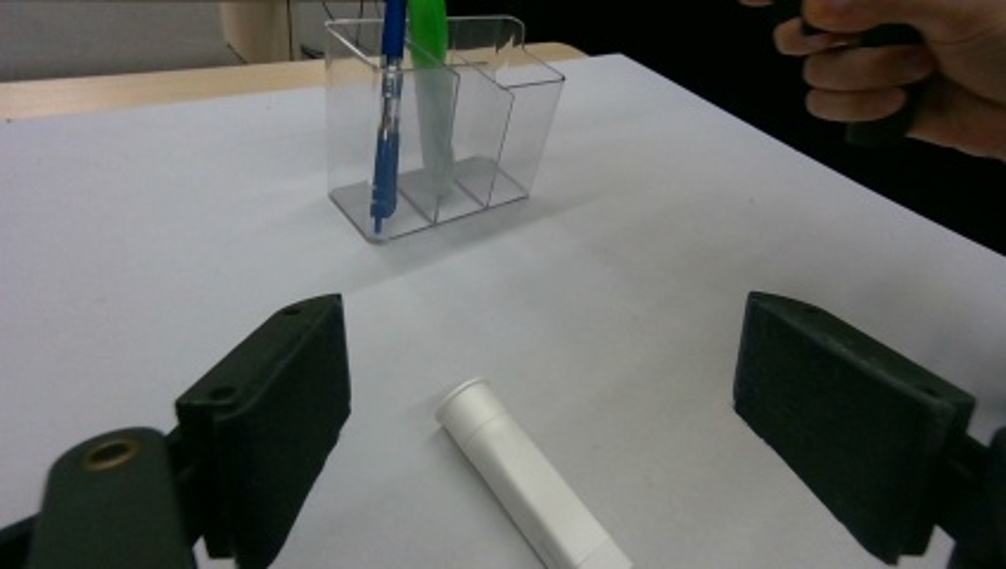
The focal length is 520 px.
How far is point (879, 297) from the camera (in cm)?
36.6
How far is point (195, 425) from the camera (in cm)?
6.1
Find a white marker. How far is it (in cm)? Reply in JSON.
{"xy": [530, 482], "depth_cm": 18.5}
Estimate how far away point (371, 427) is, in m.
0.21
